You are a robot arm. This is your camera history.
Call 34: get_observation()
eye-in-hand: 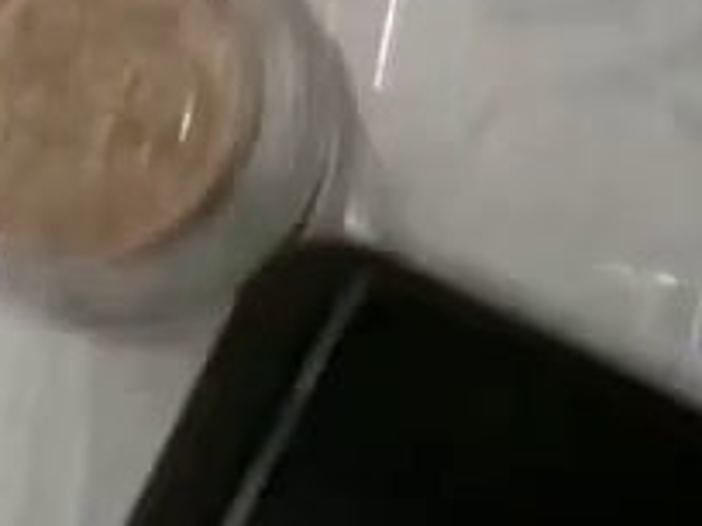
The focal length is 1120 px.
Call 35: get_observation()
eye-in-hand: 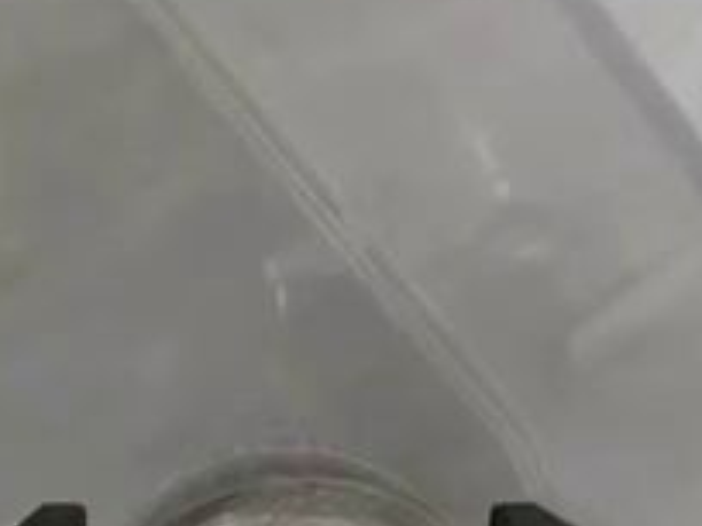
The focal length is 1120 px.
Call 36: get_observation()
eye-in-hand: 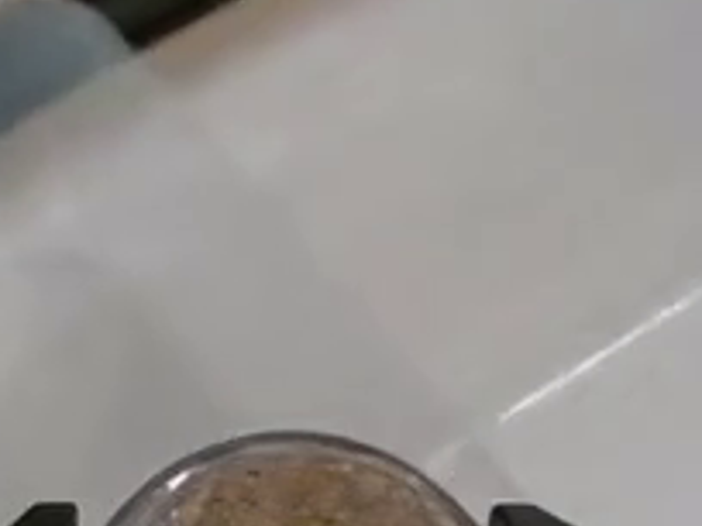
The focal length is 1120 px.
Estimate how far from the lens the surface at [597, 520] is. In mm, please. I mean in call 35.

154

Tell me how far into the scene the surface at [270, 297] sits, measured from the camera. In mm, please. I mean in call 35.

143

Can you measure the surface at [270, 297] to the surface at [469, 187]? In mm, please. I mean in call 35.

29

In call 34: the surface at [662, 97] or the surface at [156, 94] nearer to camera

surface at [156, 94]

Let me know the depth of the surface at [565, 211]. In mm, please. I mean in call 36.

285

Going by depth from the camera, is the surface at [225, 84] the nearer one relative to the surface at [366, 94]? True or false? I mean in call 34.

true

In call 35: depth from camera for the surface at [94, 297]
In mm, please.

139

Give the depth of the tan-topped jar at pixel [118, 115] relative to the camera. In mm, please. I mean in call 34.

88

